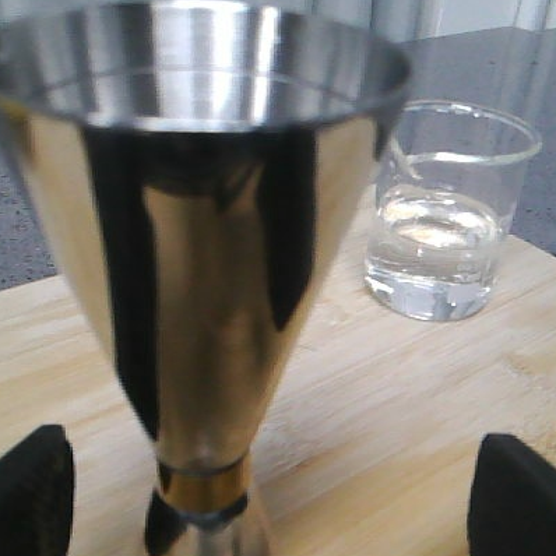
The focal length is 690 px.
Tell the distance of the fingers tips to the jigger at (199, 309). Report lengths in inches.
Roughly 2.1 in.
